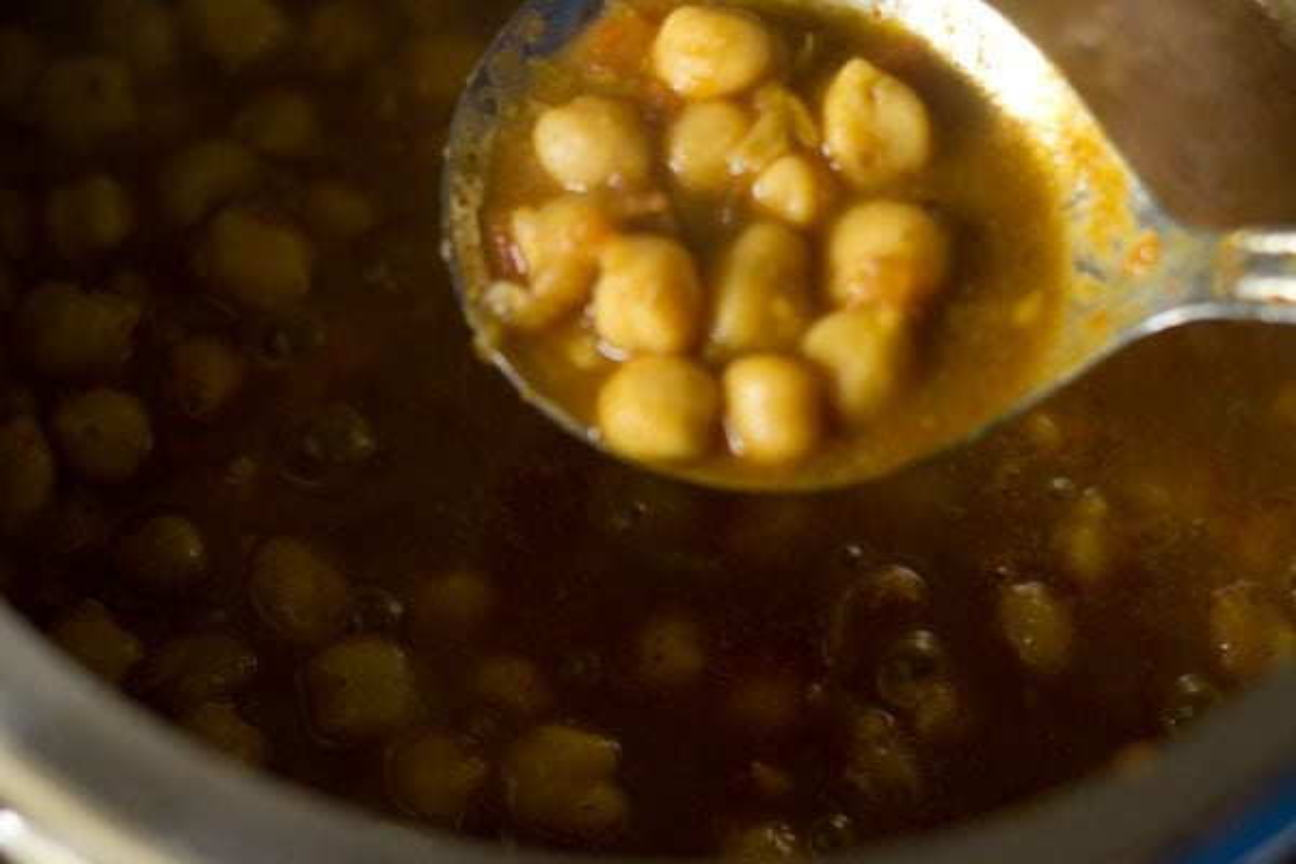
Operator: How wide does the hand have to open to take the cooked chickpea @ (761, 292) (meters)?
Robot: 0.009 m
Operator: Tell me the width of the chickpea @ (873, 126) in the real world. Answer in meters.
Robot: 0.010 m
Operator: What's the distance between the chickpea @ (873, 126) and the cooked chickpea @ (761, 292) (meters)?
Robot: 0.020 m
Operator: How far does the chickpea @ (873, 126) lie from the point of view of this shot (meters)?
Robot: 0.265 m
